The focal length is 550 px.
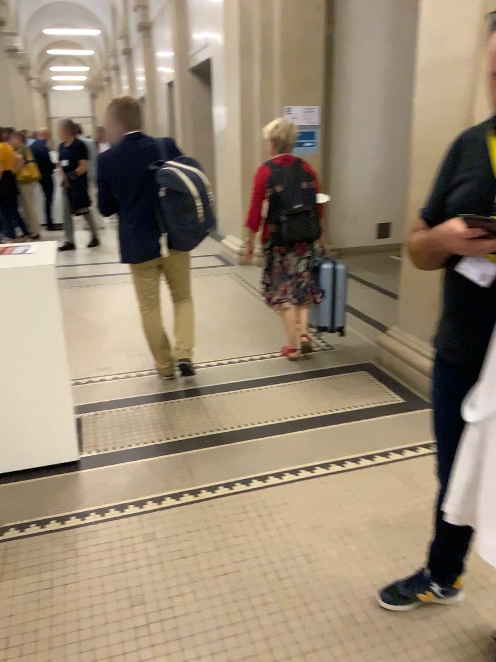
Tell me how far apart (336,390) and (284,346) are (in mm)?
692

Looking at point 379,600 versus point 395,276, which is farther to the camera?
point 395,276

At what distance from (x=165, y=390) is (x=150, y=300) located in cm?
58

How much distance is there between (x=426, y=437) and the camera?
2.86 meters

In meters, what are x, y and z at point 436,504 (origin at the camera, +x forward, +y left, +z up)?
(1.75, -0.59, -0.55)

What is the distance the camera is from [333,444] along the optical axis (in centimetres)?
283

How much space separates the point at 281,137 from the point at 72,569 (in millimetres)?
2704

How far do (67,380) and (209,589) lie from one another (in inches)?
45.8

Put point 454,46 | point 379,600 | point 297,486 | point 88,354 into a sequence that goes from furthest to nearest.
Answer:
point 88,354 > point 454,46 > point 297,486 > point 379,600

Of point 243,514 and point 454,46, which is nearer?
point 243,514

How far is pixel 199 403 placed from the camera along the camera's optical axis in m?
3.30

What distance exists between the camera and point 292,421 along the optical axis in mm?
3066

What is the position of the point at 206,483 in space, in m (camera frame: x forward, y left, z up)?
(2.53, 0.19, -0.71)

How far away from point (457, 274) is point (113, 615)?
5.01 ft

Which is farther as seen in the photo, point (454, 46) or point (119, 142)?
point (119, 142)

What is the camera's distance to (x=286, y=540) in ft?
7.11

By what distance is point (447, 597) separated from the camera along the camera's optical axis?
6.06 ft

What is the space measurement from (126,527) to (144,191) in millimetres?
1819

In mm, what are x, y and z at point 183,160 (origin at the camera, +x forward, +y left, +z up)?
(3092, 368, 945)

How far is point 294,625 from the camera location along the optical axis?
1781 millimetres

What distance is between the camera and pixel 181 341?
3.54 meters

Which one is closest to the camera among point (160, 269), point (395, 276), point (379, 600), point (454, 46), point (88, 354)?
point (379, 600)

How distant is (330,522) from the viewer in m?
2.26
